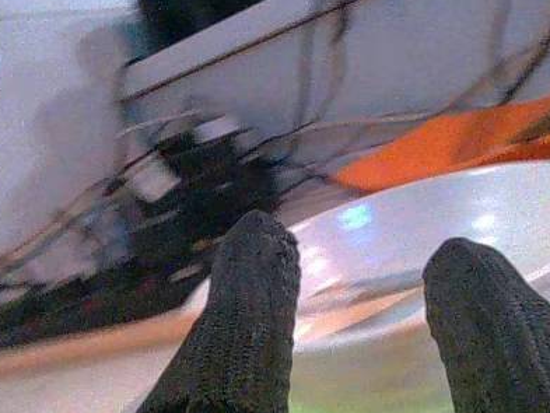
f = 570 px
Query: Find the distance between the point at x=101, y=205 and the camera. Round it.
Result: Roughly 0.72 meters.
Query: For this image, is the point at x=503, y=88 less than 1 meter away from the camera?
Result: yes
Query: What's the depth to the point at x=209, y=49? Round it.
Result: 0.72 meters.
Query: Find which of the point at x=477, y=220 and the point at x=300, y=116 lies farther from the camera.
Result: It's the point at x=300, y=116.
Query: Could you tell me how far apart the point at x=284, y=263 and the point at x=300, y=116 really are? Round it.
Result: I get 0.60 meters.
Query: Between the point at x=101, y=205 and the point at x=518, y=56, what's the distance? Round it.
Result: 0.51 meters or so.
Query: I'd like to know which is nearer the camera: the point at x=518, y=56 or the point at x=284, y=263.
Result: The closer one is the point at x=284, y=263.
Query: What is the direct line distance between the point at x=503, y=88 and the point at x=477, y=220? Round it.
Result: Best guess: 0.36 meters.
